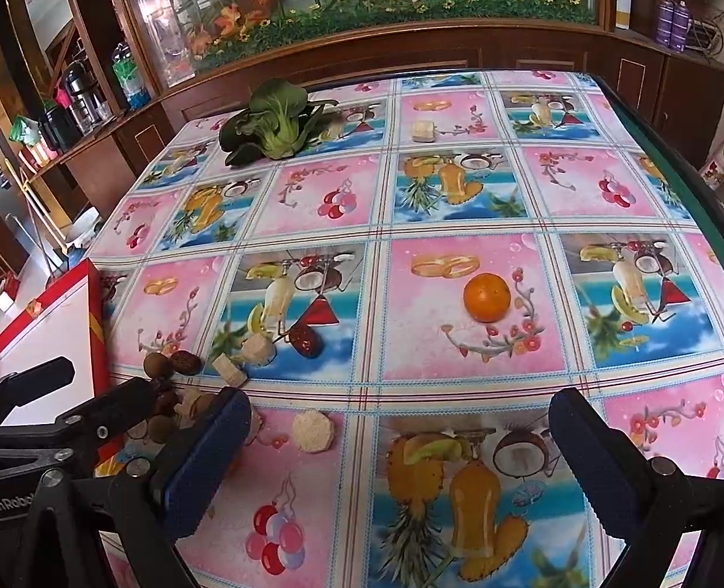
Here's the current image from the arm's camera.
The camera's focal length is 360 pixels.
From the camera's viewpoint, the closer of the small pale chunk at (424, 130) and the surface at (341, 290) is the surface at (341, 290).
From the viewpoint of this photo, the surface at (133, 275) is 36.9 centimetres away.
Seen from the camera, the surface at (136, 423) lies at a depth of 12.6 centimetres.
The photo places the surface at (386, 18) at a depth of 98.8 centimetres.
